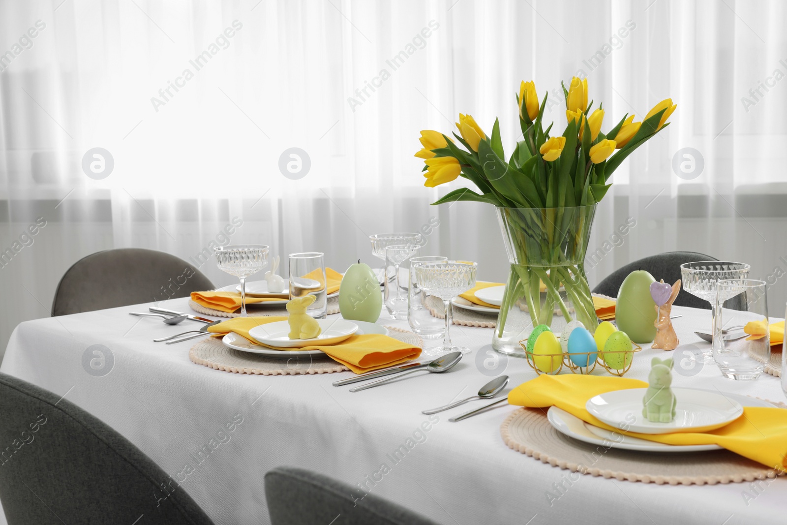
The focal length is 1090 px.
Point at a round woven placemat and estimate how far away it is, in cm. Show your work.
Position in the image: (274, 364)
Opposite edges: (189, 358), (422, 347)
Span in the image = √((422 − 189)² + (358 − 347)²) = 233 px
Actual span ≈ 37.3 cm
Depth = focal length × actual span / span in the image = 1090 × 37.3 / 233 = 174.5 cm
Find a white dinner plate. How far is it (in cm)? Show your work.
Position in the image: (623, 441)
Opposite edges: (557, 430), (773, 406)
Span in the image = √((773 − 557)² + (430 − 406)²) = 217 px
Actual span ≈ 27.0 cm
Depth = focal length × actual span / span in the image = 1090 × 27.0 / 217 = 135.6 cm
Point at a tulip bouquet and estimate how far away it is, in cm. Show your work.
Position in the image: (541, 193)
Opposite edges: (531, 327), (545, 94)
Span in the image = √((545 − 531)² + (327 − 94)²) = 233 px
Actual span ≈ 36.9 cm
Depth = focal length × actual span / span in the image = 1090 × 36.9 / 233 = 172.6 cm
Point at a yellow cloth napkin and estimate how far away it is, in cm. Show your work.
Position in the image: (342, 351)
Opposite edges: (209, 327), (417, 357)
Span in the image = √((417 − 209)² + (357 − 327)²) = 210 px
Actual span ≈ 32.9 cm
Depth = focal length × actual span / span in the image = 1090 × 32.9 / 210 = 170.8 cm
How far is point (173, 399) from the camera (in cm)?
172.9
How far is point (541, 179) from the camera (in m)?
1.71
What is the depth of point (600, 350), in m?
1.64
